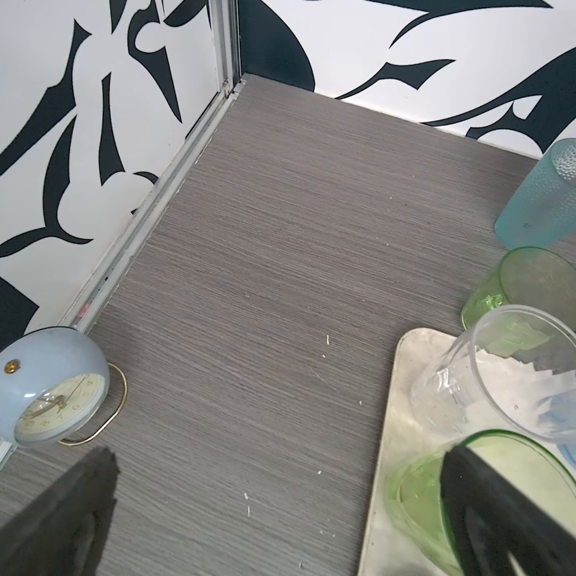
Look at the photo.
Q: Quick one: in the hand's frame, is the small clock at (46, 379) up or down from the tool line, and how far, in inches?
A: down by 3.5 inches
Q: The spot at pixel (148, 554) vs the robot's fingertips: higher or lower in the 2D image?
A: lower
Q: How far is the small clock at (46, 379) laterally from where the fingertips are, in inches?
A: left by 6.6 inches
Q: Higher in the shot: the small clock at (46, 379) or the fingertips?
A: the small clock at (46, 379)
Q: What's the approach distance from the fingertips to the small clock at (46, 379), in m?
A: 0.130 meters
